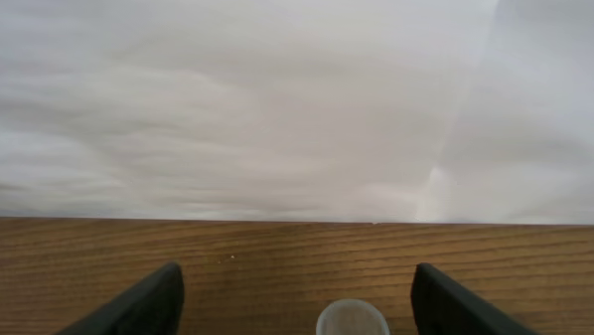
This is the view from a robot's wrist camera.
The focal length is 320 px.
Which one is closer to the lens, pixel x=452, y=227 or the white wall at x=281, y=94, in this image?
white wall at x=281, y=94
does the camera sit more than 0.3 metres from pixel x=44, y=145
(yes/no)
no
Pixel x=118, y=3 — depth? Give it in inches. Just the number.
6.5
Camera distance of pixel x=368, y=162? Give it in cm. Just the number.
23.4
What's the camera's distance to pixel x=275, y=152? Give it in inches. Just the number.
9.0
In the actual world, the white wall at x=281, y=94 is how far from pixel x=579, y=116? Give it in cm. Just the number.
19.1
